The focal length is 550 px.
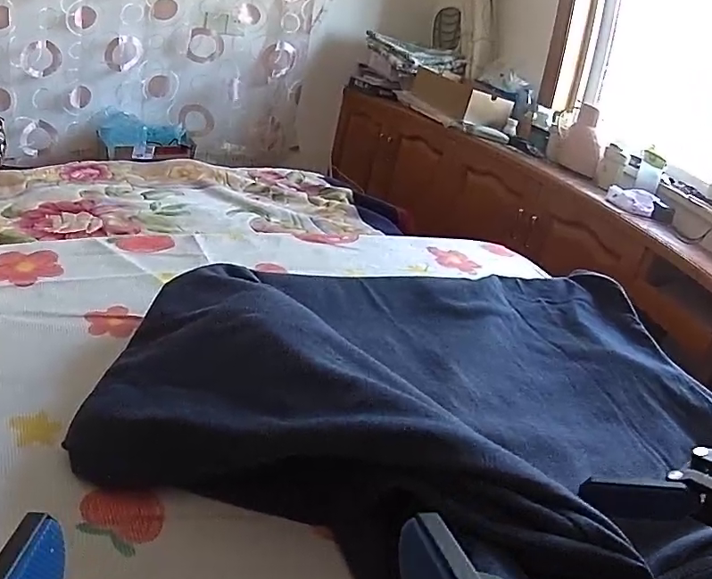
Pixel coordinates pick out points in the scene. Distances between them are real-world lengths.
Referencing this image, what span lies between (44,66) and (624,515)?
2.03m

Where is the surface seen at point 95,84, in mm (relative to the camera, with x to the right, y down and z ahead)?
(-889, -785, 1748)

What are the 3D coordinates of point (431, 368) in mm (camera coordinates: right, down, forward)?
(45, 45, 325)

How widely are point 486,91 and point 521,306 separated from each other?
163.6 centimetres

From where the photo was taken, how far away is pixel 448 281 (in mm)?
432

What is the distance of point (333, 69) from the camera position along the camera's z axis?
2.20 metres

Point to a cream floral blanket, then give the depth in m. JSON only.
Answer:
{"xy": [174, 204], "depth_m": 1.177}

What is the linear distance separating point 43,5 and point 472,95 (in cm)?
146.8

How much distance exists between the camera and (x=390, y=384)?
231 mm

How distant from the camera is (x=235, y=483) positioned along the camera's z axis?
208 mm

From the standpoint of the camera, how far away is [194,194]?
1.25 m

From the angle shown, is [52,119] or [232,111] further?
[232,111]

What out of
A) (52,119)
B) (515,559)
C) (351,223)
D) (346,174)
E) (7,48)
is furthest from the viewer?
(346,174)

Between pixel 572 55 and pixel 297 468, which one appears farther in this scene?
pixel 572 55

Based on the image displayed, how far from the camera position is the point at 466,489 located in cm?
18.5

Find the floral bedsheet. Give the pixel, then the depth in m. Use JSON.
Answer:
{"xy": [156, 570], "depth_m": 0.166}

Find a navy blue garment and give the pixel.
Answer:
(406, 392)

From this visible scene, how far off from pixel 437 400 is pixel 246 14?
1.99 metres

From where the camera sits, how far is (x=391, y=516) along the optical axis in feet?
0.65

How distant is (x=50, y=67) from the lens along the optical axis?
5.325 ft
